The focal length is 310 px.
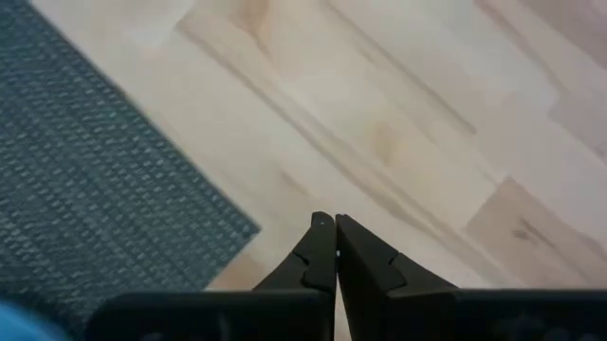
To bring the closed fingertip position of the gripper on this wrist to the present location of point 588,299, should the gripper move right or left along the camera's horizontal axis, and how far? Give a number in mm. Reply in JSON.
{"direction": "right", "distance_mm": 22}

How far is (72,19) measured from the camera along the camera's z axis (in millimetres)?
188

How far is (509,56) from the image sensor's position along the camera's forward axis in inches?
7.26

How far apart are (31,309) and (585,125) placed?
34.9cm

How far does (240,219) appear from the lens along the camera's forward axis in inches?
7.20

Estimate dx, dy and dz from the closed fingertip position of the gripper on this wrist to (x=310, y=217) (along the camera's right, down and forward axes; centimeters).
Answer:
(-0.7, 0.8, 7.4)

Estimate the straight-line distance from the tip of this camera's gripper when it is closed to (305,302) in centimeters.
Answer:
7.5

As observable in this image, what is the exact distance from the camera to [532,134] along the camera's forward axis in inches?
7.20

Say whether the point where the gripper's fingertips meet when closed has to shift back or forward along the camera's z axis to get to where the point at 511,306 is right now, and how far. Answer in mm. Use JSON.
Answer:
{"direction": "back", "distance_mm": 74}

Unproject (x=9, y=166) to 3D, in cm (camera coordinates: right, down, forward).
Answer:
(-18.0, -0.4, 18.5)

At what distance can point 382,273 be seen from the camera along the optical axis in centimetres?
6.5

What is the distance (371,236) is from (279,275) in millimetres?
32

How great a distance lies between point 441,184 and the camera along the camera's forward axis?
0.183m

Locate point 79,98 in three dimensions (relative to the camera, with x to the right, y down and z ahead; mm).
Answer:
(-138, -45, 187)

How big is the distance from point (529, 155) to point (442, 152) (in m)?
0.052

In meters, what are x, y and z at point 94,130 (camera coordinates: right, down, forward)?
(-0.128, -0.026, 0.186)

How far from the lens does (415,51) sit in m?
0.185

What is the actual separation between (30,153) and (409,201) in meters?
0.231

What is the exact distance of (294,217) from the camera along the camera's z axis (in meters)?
0.183

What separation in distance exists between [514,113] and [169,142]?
8.21 inches

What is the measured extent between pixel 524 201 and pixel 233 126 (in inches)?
7.07

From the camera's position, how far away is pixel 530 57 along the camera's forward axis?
0.604 ft
